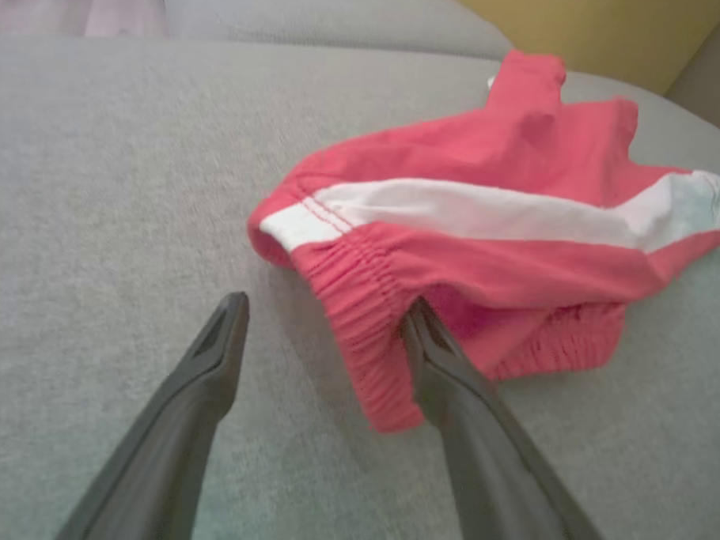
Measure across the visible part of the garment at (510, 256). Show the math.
Real size ~ 12.2 cm
Endpoints: (440, 119), (568, 369)
Size in pixels = sqrt((568 - 440)**2 + (369 - 119)**2) = 281 px
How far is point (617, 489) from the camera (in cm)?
13.9
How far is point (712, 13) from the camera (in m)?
0.630
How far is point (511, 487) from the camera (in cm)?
5.8
